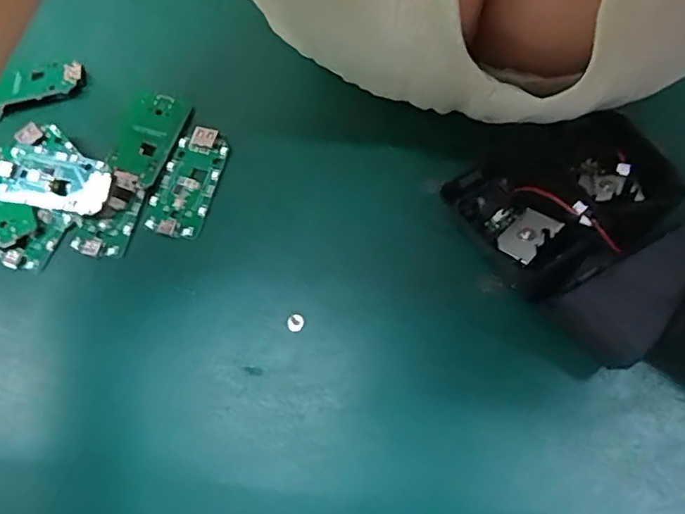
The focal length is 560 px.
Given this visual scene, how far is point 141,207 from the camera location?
29.6cm

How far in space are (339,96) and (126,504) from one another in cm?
26.3

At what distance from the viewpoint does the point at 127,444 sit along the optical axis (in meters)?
0.328

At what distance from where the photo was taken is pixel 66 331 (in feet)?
1.108

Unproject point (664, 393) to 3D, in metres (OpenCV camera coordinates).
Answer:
(0.139, 0.059, 0.241)

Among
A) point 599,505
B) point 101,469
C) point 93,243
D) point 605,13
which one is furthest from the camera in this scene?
point 101,469

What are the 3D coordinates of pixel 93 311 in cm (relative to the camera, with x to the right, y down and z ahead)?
(-15.2, 3.3, 34.2)

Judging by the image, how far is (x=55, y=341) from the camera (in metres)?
0.335

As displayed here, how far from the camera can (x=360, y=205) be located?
1.064 feet

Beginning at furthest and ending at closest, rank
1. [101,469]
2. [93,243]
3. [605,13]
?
[101,469] → [93,243] → [605,13]

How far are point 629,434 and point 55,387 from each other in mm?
307

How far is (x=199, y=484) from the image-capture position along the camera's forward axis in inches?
12.37

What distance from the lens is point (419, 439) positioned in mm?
275

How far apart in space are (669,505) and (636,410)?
3.7 centimetres

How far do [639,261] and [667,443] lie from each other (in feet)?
0.254

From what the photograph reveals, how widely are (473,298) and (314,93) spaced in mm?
156

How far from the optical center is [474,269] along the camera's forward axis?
27.5cm

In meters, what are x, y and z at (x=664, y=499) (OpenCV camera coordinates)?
(0.129, 0.097, 0.223)

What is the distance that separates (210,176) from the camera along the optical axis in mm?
300

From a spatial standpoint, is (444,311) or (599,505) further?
(444,311)

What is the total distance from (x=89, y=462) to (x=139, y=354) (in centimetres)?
6.6

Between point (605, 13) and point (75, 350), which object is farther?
point (75, 350)
